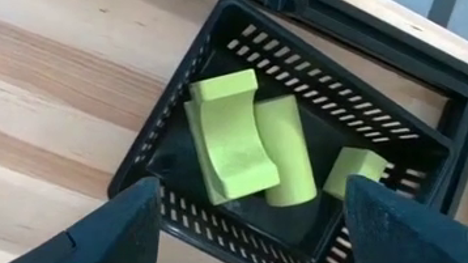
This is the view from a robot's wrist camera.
image from the wrist: is it up or down to get on the black basket at (283, 244)
Reply in plain English.
Down in the wrist-cam view.
How far am I from the light green block at (277, 111), measured at the fingertips? Reply in plain English.
roughly 13.0 centimeters
Measured only along the gripper's pointing direction, how far away from the fingertips is the black basket at (283, 244)? Reply in plain English.
12.7 centimeters.
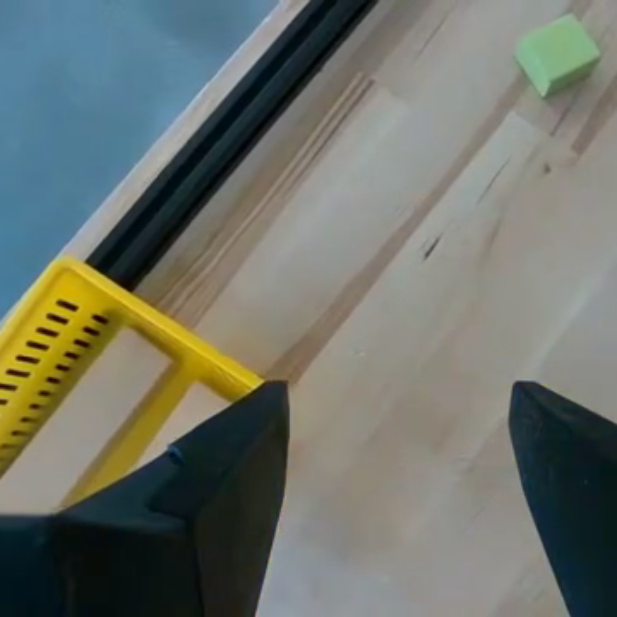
image from the wrist: is it up or down to get on the small green cube at (557, 53)
Reply in plain English.
Up in the wrist-cam view.
Measured only along the gripper's pointing direction, how far away from the fingertips is the small green cube at (557, 53)? Reply in plain English.
21.6 centimeters.
